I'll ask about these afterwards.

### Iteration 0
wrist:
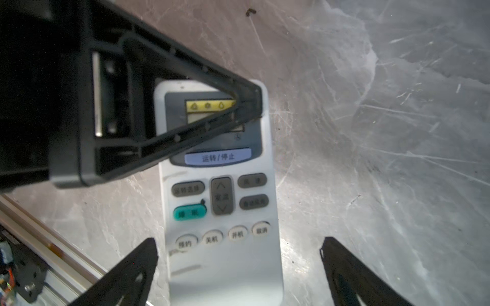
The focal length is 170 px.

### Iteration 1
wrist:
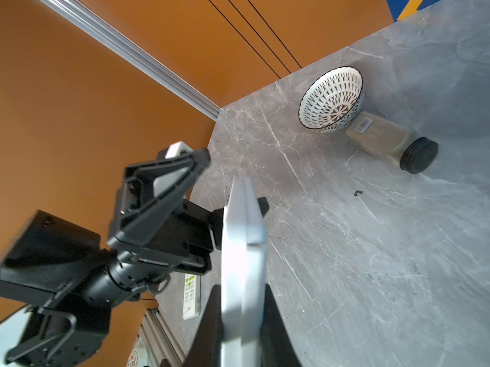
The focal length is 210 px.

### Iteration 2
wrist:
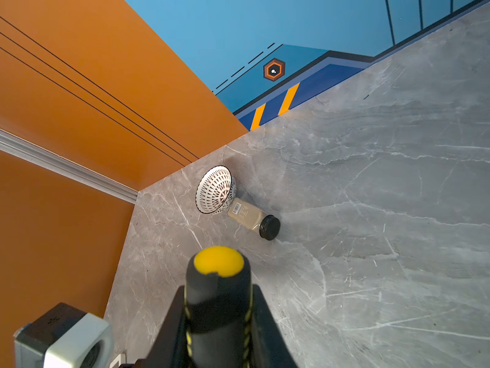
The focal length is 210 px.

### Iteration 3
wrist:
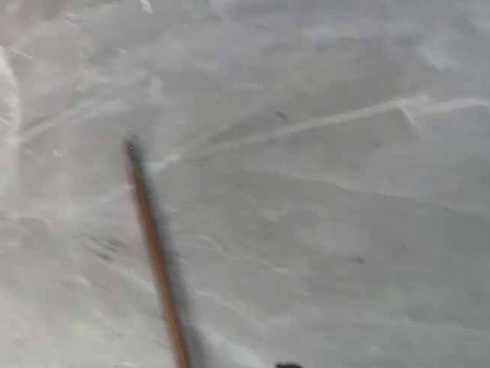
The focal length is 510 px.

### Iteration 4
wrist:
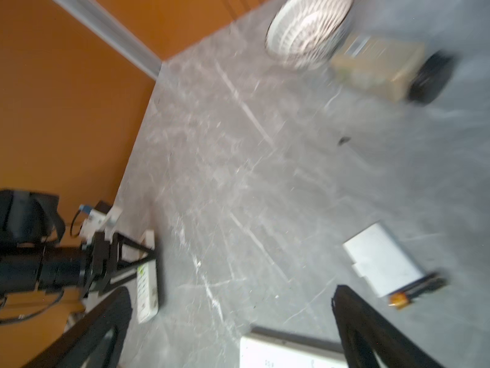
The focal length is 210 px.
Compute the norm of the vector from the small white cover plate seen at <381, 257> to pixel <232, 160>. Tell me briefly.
Around 0.23 meters.
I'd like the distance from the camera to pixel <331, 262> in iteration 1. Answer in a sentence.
I'd say 0.32 meters.
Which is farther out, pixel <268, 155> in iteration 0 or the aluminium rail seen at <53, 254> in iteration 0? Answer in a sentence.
It's the aluminium rail seen at <53, 254> in iteration 0.
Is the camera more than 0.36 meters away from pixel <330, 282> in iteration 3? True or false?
False.
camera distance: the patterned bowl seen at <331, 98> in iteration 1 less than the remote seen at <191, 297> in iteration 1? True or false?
True.
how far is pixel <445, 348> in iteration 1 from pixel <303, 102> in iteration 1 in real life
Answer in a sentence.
My estimate is 0.36 meters.
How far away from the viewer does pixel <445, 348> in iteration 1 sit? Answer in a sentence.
That's 0.21 meters.
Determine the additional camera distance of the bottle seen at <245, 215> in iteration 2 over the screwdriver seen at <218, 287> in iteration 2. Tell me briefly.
About 0.34 meters.
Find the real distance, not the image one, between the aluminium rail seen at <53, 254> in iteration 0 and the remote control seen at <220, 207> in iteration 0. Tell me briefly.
Straight line: 0.41 meters.
